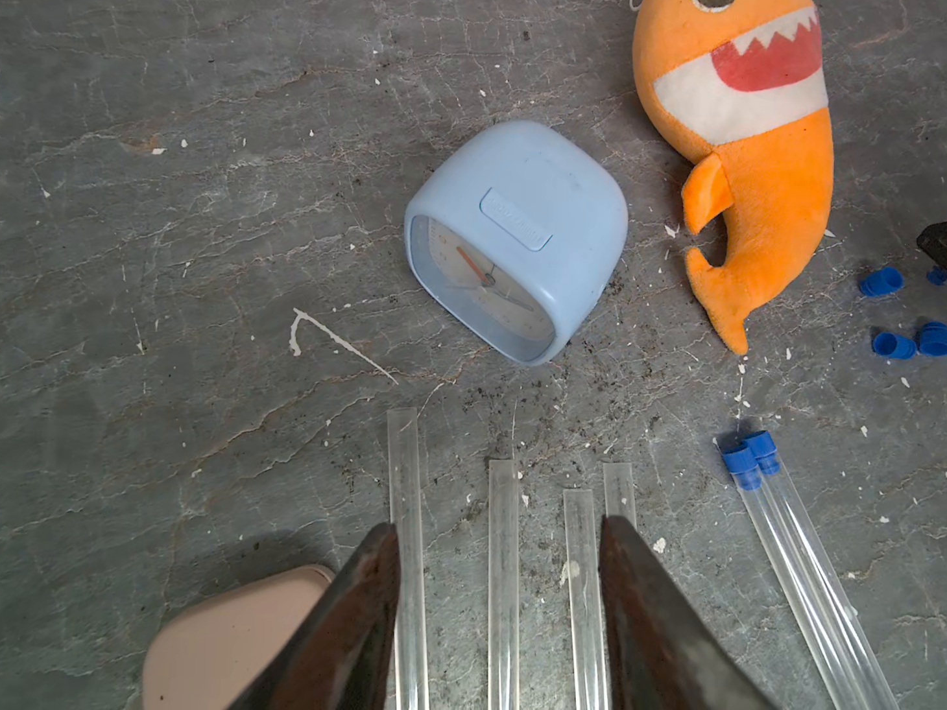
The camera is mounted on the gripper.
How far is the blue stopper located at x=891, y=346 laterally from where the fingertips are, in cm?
right: 25.7 cm
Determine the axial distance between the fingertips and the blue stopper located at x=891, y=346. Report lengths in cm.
approx. 18.0 cm
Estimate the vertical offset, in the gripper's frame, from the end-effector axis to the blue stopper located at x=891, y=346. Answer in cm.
down: 6.5 cm
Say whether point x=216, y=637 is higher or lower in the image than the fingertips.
lower
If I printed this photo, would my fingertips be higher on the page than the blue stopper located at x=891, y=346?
no
